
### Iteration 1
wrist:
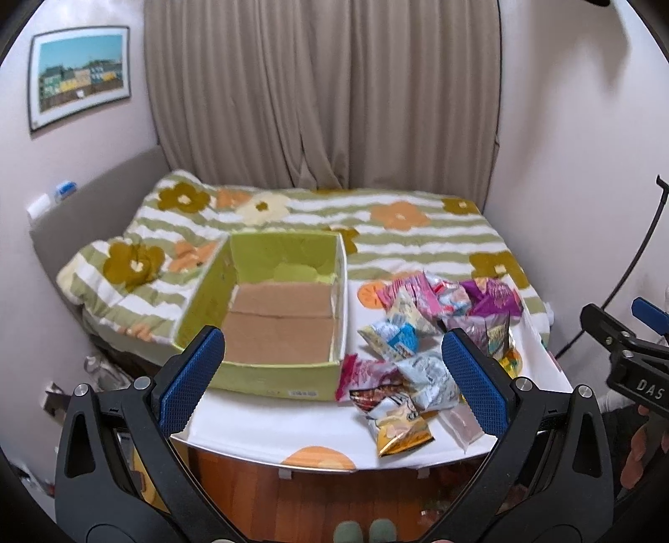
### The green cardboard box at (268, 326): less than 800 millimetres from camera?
Yes.

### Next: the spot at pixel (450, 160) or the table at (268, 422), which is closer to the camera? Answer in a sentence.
Between the spot at pixel (450, 160) and the table at (268, 422), the lens is nearest to the table at (268, 422).

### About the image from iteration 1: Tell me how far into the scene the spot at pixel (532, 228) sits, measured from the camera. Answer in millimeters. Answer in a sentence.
The photo places the spot at pixel (532, 228) at a depth of 959 millimetres.

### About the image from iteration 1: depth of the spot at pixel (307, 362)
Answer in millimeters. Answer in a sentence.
The spot at pixel (307, 362) has a depth from the camera of 425 millimetres.


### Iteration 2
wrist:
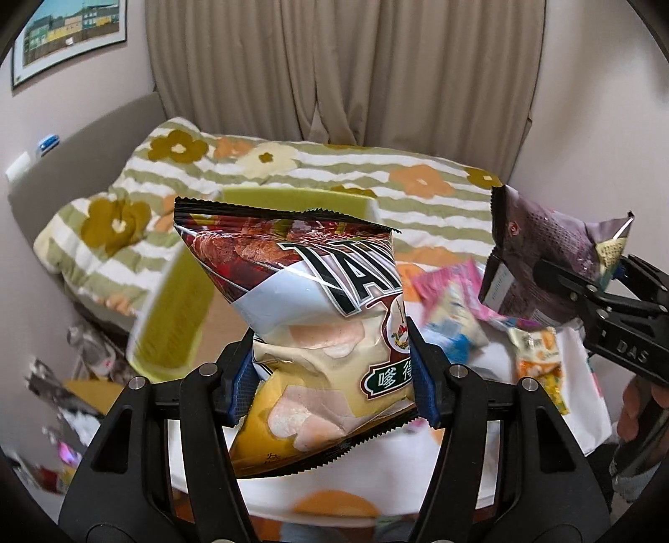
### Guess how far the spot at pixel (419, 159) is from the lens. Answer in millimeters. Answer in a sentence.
From where the picture was taken, the spot at pixel (419, 159) is about 1141 millimetres away.


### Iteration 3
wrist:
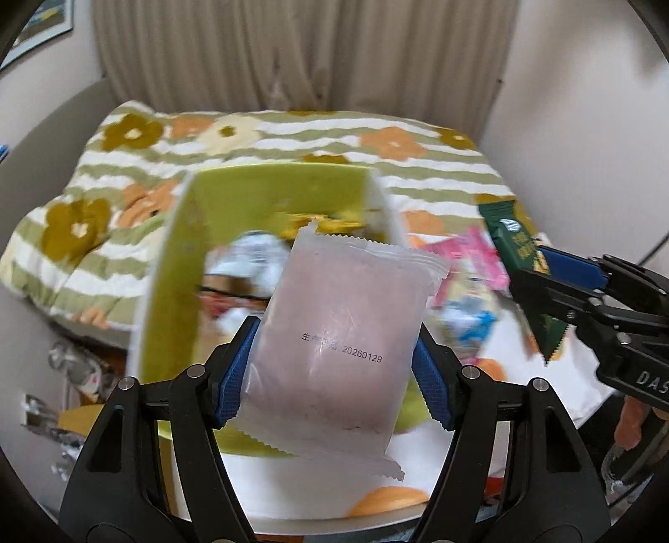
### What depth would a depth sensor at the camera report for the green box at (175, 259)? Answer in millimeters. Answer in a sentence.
The photo places the green box at (175, 259) at a depth of 244 millimetres.

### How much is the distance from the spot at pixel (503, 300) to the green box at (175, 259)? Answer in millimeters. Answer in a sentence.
Measured in 3D, the distance from the spot at pixel (503, 300) to the green box at (175, 259) is 487 millimetres.

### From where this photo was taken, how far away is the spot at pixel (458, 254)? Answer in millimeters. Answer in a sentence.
The spot at pixel (458, 254) is at a depth of 342 millimetres.

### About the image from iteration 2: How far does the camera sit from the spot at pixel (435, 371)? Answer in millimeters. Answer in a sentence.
Measured from the camera, the spot at pixel (435, 371) is 76 millimetres away.

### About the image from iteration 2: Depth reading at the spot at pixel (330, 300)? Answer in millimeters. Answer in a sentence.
From where the picture was taken, the spot at pixel (330, 300) is about 85 millimetres away.

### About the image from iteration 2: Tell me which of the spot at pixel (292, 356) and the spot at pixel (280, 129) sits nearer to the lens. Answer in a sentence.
In the depth comparison of the spot at pixel (292, 356) and the spot at pixel (280, 129), the closer one is the spot at pixel (292, 356).

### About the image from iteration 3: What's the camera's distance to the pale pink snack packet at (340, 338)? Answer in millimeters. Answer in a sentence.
From the lens, the pale pink snack packet at (340, 338) is about 95 millimetres away.

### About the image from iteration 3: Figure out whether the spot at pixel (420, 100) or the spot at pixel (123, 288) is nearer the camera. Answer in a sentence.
The spot at pixel (123, 288) and the spot at pixel (420, 100) differ in depth, and the closer of them is the spot at pixel (123, 288).

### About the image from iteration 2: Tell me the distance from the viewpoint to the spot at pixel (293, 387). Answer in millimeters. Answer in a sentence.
The estimated depth of the spot at pixel (293, 387) from the camera is 80 millimetres.

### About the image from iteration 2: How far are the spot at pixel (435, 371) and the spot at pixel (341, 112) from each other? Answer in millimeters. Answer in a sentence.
The 3D distance between the spot at pixel (435, 371) and the spot at pixel (341, 112) comes to 1309 millimetres.

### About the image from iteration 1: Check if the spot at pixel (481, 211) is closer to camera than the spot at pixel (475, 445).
No.

